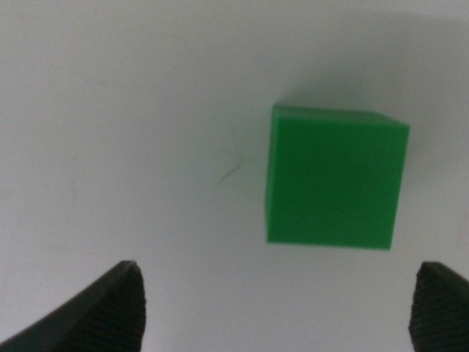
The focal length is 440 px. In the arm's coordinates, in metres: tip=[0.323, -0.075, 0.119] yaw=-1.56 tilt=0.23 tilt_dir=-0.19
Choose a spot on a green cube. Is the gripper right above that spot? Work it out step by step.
Green cube: pixel (337, 150)
Spot straight below the gripper: (259, 218)
Offset right in the image ≈ 0.024 m
Offset up in the image ≈ 0.037 m
Image right, in the arm's axes = (cos(yaw), sin(yaw)) = (cos(-1.56), sin(-1.56)) = (0.011, -1.000)
Image up, in the arm's axes = (-sin(yaw), cos(yaw)) = (1.000, 0.011)
Move = offset right × image right + offset up × image up = 0.024 × (0.011, -1.000) + 0.037 × (1.000, 0.011) = (0.037, -0.024) m
New position = tip + move = (0.323, -0.075) + (0.037, -0.024) = (0.360, -0.099) m
Distance to move = √(0.037² + (-0.024)²) = 0.044 m
Lined up (within 0.02 m)? 0.044 ≥ 0.02, so no
